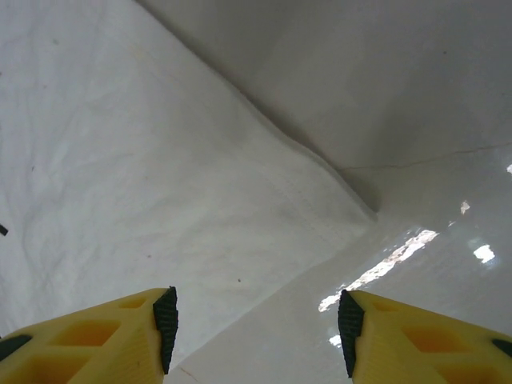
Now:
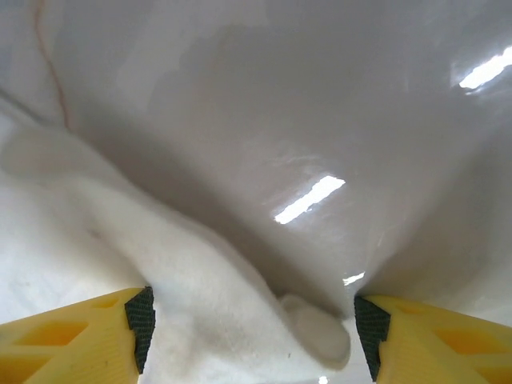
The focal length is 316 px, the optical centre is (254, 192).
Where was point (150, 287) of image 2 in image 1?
on the gripper
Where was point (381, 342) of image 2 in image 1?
on the gripper
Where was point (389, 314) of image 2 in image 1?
on the gripper
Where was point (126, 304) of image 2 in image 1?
on the gripper
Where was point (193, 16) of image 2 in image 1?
out of view
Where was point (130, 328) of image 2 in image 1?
on the gripper
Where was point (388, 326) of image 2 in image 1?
on the gripper
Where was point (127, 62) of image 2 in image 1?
out of view
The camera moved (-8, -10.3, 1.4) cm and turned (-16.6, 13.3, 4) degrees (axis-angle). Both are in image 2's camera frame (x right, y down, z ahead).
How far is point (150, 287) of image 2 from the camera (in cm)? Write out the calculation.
In image 1: it moves with the camera, so can't triangulate
Estimated depth ≈ 9.2 cm
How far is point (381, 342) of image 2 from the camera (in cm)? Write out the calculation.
In image 1: it moves with the camera, so can't triangulate
Estimated depth ≈ 8.1 cm
